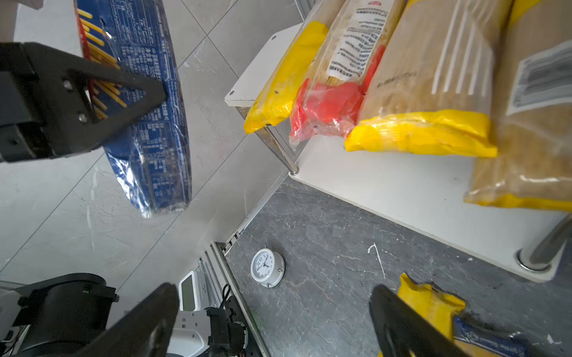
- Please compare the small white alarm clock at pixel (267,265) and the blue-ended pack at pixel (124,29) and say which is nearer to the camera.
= blue-ended pack
